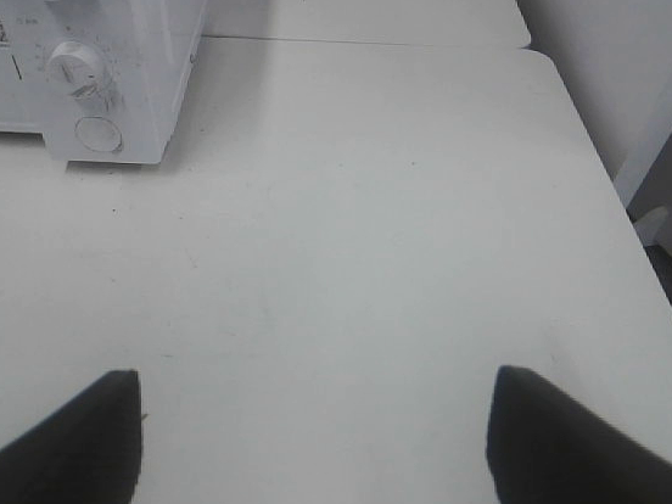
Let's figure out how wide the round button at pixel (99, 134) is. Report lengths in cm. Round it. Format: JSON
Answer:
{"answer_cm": 4}
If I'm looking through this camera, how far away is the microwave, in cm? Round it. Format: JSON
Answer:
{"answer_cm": 43}
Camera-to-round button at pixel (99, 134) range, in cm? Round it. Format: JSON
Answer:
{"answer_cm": 50}
